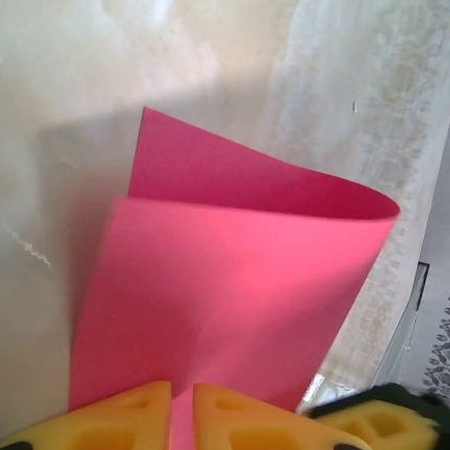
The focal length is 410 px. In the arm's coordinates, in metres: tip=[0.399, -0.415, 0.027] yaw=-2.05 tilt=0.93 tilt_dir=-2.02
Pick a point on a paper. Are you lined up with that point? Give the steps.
Paper: pixel (237, 254)
Going straight down, the gripper lands at: (180, 400)
Gap right in the image ≈ 0.011 m
Gap up in the image ≈ 0.035 m
Image right, in the arm's axes = (cos(yaw), sin(yaw)) = (cos(-2.05), sin(-2.05)) = (-0.461, -0.887)
Image up, in the arm's axes = (-sin(yaw), cos(yaw)) = (0.887, -0.461)
Move = gap right × image right + gap up × image up = 0.011 × (-0.461, -0.887) + 0.035 × (0.887, -0.461) = (0.026, -0.026) m
Target = tip + move = (0.399, -0.415) + (0.026, -0.026) = (0.425, -0.441) m
Distance to move = √(0.026² + (-0.026)²) = 0.037 m
Lined up (within 0.02 m)? 0.037 ≥ 0.02, so no
